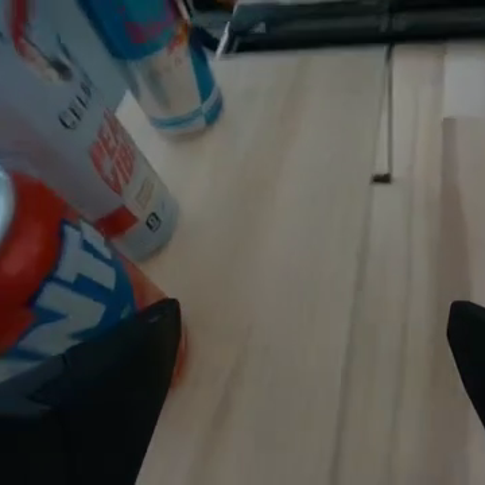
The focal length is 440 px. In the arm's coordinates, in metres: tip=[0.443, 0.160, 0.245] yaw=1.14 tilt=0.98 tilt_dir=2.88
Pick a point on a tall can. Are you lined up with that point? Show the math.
Tall can: at (143, 26)
Going straight down, the gripper lands at: (377, 468)
Gap right in the image ≈ -0.084 m
Gap up in the image ≈ 0.178 m
Image right, in the arm's axes = (cos(yaw), sin(yaw)) = (cos(1.14), sin(1.14)) = (0.418, 0.909)
Image up, in the arm's axes = (-sin(yaw), cos(yaw)) = (-0.909, 0.418)
Move = gap right * image right + gap up * image up = -0.084 * (0.418, 0.909) + 0.178 * (-0.909, 0.418) = (-0.197, -0.002) m
Target = tip + move = (0.443, 0.160) + (-0.197, -0.002) = (0.246, 0.158) m
Distance to move = sqrt((-0.197)^2 + (-0.002)^2) = 0.197 m
Lined up (within 0.02 m)? 0.197 >= 0.02, so no
